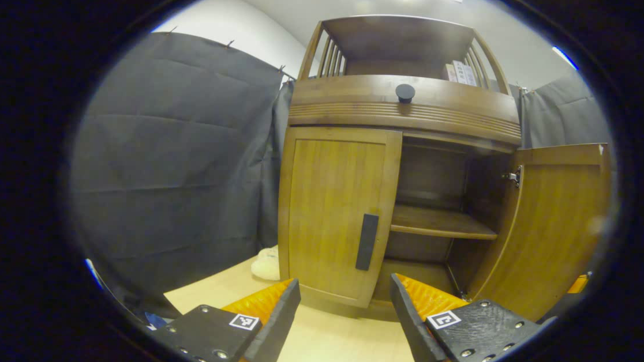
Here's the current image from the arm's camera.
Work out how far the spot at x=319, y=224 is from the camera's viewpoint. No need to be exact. about 41 cm
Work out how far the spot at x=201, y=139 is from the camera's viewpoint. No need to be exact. about 85 cm
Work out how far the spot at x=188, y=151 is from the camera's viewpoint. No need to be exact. about 79 cm
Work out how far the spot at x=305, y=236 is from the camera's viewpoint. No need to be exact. about 43 cm
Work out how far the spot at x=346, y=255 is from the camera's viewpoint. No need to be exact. about 39 cm
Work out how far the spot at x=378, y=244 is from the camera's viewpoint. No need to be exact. about 35 cm
